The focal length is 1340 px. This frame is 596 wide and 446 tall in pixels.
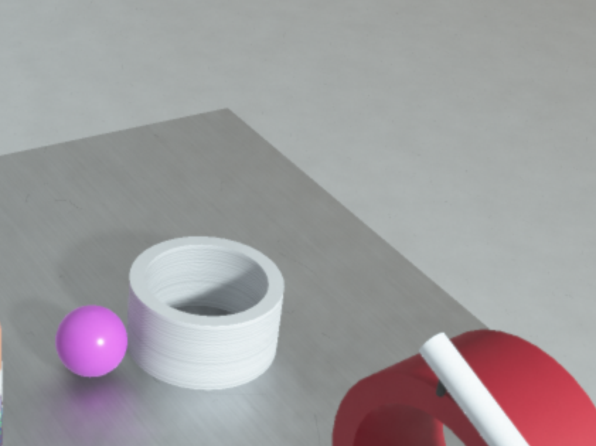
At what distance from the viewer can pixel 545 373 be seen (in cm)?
46.7

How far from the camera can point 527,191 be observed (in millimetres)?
2387

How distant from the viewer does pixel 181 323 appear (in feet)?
2.562

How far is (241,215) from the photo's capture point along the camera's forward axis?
38.40 inches

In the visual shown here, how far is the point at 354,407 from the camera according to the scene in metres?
0.491

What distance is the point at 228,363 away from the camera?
0.799 meters

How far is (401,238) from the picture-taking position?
7.253 feet

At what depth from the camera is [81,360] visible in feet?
2.557

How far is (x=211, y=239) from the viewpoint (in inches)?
33.73
